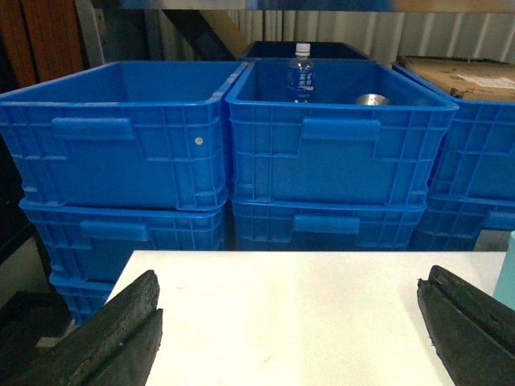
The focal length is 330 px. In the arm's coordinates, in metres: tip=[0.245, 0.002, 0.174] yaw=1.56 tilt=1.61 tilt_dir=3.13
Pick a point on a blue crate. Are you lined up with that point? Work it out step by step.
Blue crate: at (330, 150)
Going straight down, the gripper lands: below the picture
Offset right in the picture ≈ 0.085 m
Offset up in the picture ≈ 0.365 m
Picture right, in the arm's axes = (cos(yaw), sin(yaw)) = (cos(1.56), sin(1.56)) = (0.011, 1.000)
Picture up, in the arm's axes = (-sin(yaw), cos(yaw)) = (-1.000, 0.011)
Move = offset right × picture right + offset up × picture up = 0.085 × (0.011, 1.000) + 0.365 × (-1.000, 0.011) = (-0.364, 0.089) m
Target = tip + move = (0.245, 0.002) + (-0.364, 0.089) = (-0.119, 0.091) m
Distance to move = √((-0.364)² + 0.089²) = 0.375 m
Lined up (within 0.02 m)? 0.375 ≥ 0.02, so no
